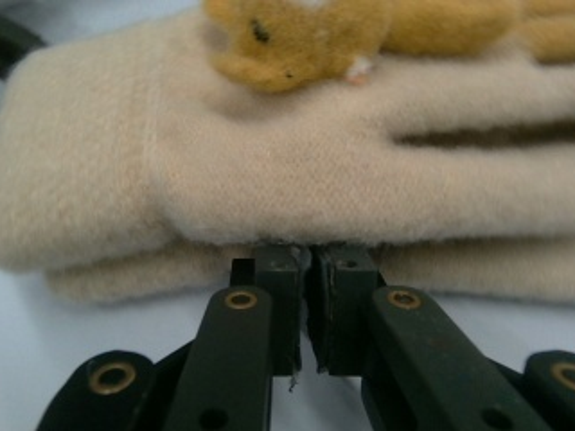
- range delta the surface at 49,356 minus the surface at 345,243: 3.2 cm.
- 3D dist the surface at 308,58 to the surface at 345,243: 4.9 cm.
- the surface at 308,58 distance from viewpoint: 10.0 cm.
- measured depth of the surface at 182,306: 10.5 cm.
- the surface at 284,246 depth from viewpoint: 8.5 cm.
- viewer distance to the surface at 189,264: 9.9 cm.
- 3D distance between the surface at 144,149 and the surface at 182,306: 4.3 cm.
